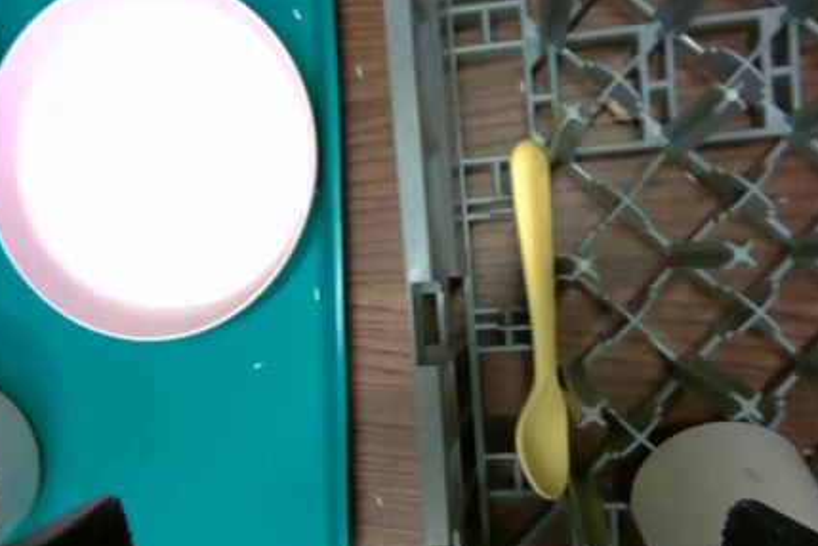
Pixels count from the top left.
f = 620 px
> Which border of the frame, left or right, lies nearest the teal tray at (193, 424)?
left
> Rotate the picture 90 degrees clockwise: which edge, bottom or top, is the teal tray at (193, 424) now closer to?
top
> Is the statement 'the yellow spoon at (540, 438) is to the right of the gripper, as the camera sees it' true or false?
true
